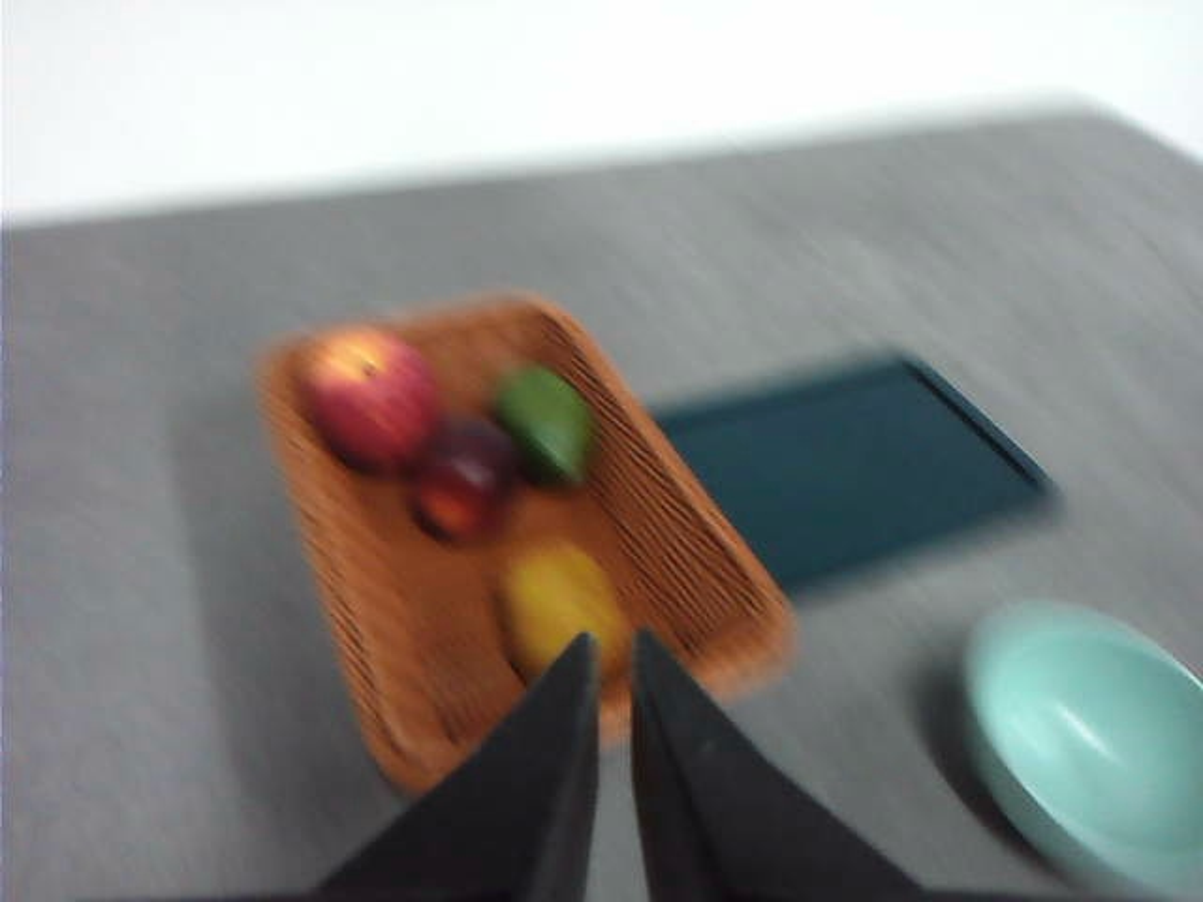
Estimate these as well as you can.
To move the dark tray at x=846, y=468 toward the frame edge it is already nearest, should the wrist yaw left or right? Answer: left
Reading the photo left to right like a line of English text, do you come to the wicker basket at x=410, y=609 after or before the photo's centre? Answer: before
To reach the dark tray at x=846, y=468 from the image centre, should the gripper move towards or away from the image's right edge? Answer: towards
